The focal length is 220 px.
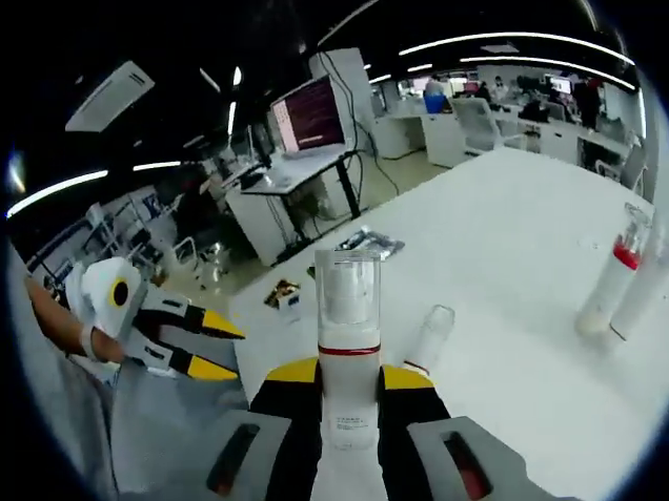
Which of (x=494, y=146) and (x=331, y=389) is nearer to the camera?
(x=331, y=389)

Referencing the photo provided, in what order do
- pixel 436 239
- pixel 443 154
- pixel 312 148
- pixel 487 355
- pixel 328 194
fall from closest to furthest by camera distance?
pixel 487 355
pixel 436 239
pixel 312 148
pixel 328 194
pixel 443 154

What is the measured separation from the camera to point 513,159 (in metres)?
0.569

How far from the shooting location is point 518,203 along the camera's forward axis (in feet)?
1.203

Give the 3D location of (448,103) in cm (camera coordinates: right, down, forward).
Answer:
(135.1, -184.1, 202.7)

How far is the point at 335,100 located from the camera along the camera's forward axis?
1.666 feet

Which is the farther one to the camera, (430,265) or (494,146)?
(494,146)

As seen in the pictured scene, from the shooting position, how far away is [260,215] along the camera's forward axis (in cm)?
168.5

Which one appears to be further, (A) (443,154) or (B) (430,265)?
(A) (443,154)

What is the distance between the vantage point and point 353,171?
1.975 meters

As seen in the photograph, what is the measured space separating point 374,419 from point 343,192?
197.4 centimetres

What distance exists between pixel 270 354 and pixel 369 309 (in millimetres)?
264

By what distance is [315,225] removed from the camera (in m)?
2.181

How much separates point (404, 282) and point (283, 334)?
200 mm

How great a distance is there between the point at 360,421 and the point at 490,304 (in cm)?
23.5

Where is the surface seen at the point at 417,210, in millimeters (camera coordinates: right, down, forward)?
(183, -91, 468)

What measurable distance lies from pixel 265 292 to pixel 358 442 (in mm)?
357

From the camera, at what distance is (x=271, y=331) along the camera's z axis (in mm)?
329

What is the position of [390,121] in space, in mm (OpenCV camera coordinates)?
(867, -2103, 3077)

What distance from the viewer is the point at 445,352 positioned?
8.21 inches

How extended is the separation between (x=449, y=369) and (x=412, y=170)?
9.682 ft

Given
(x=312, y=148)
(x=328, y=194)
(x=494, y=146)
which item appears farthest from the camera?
(x=328, y=194)

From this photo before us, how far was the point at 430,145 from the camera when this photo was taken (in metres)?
2.431
